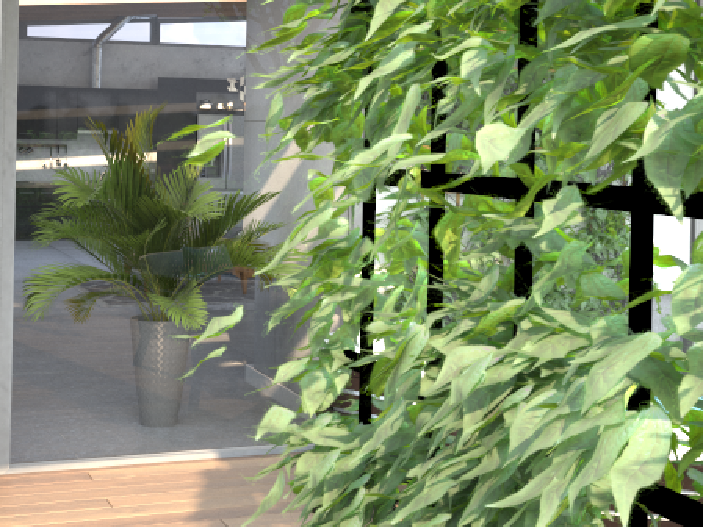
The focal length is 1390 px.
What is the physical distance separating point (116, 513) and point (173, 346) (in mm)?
1129

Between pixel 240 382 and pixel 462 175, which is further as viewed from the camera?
pixel 240 382

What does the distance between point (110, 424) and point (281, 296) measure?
1024 millimetres

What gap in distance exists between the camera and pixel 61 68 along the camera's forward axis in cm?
663

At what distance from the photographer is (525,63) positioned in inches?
48.0

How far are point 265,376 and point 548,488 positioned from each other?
20.3 ft

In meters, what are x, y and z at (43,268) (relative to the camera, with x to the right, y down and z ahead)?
(-1.44, 0.01, 6.69)

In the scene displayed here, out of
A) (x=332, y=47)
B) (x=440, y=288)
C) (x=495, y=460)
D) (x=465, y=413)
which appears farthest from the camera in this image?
(x=332, y=47)

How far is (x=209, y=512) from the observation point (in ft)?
19.8

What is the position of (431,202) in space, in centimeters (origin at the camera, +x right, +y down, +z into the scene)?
(8, -6, 143)

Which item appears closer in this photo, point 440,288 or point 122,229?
point 440,288

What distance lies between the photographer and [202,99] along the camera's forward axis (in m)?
6.86

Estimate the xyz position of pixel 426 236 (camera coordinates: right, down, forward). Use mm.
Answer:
(92, -33, 1702)

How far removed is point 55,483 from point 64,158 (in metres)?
1.50

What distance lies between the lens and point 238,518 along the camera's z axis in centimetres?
594

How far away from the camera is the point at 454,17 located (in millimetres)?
1248

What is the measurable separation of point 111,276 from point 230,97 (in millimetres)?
1039

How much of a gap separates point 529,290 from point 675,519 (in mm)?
278

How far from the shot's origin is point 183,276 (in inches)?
272

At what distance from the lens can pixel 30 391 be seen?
673 centimetres

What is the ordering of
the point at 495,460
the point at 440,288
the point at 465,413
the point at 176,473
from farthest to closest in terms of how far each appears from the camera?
the point at 176,473 > the point at 440,288 > the point at 465,413 > the point at 495,460

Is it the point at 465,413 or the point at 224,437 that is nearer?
the point at 465,413

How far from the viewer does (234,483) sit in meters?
6.51
